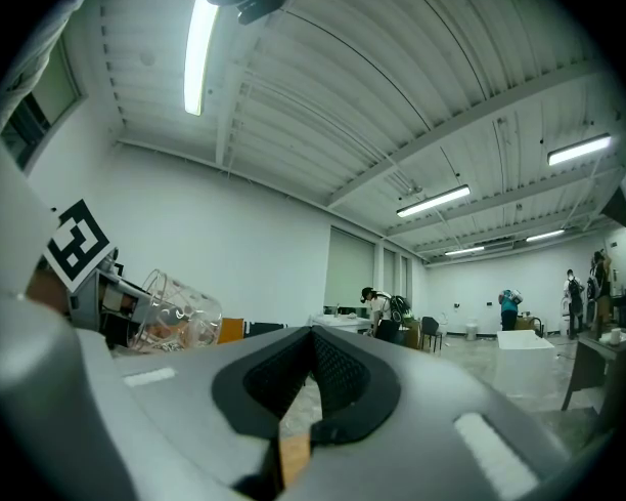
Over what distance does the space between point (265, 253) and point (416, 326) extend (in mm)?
3732

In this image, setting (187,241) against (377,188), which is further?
(377,188)

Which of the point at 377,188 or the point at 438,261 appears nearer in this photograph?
the point at 377,188

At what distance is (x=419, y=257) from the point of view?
4.57 metres

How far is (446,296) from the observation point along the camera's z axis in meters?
3.90

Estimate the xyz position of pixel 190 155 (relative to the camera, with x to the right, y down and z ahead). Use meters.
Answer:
(-1.706, -1.316, 1.596)

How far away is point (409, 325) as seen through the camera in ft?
10.51

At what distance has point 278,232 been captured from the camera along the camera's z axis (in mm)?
2368

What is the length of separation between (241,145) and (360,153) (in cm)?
157.5

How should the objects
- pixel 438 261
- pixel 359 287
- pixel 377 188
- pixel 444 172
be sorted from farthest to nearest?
pixel 438 261 → pixel 359 287 → pixel 377 188 → pixel 444 172

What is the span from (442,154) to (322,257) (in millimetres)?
2368

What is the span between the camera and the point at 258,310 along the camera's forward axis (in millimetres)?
1980

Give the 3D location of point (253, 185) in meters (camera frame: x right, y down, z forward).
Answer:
(-0.959, -1.029, 2.263)

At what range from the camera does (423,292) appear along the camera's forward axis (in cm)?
438.2

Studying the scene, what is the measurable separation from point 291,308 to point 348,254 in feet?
5.61

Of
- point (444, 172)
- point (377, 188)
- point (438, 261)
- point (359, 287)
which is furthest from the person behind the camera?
point (438, 261)

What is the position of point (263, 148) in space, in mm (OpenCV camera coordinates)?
(-662, -1359, 1769)

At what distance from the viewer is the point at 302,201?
2.72m

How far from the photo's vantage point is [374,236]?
3.71m

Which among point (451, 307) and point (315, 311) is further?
point (451, 307)

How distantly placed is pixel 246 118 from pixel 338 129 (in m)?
1.06

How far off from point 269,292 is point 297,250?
2.585 ft

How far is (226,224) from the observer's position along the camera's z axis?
1956 mm
